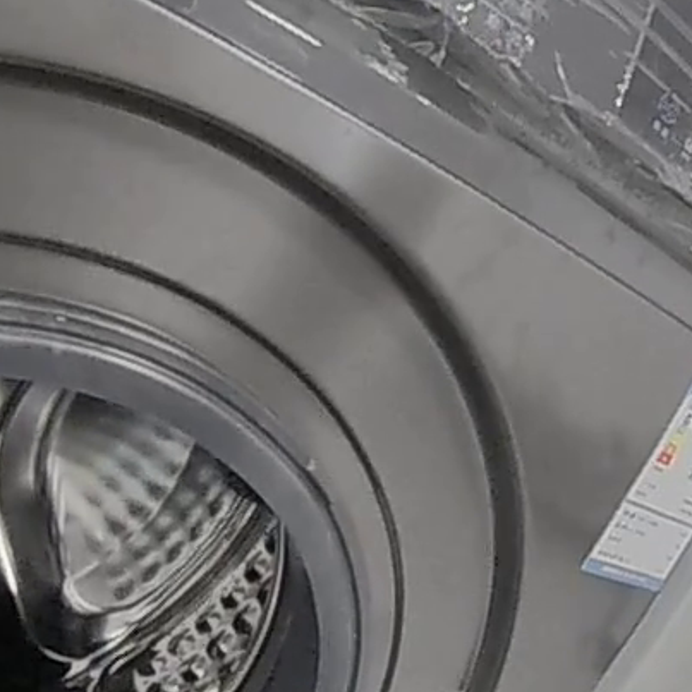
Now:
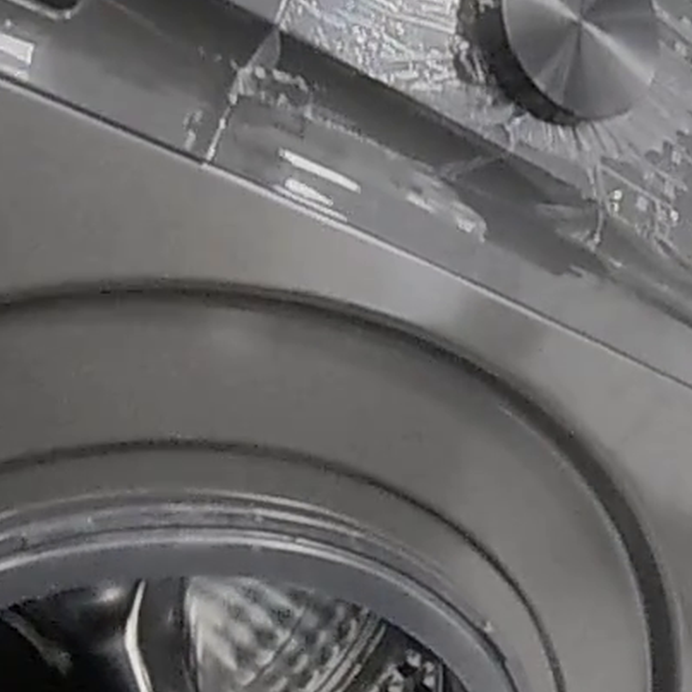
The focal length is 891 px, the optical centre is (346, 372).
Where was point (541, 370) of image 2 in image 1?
[380, 192]
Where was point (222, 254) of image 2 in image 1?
[40, 31]
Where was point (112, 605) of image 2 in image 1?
out of view
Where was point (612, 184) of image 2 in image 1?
out of view
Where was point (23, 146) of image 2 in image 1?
out of view
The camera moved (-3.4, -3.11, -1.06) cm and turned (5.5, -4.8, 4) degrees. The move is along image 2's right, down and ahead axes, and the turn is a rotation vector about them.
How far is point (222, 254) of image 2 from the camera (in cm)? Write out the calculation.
Same point in image 1: (40, 31)
Lens distortion: too large to triangulate
Depth by eye ≈ 24.4 cm
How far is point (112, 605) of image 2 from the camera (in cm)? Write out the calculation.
Same point in image 1: out of view, so can't triangulate
Depth by eye ≈ 57.6 cm
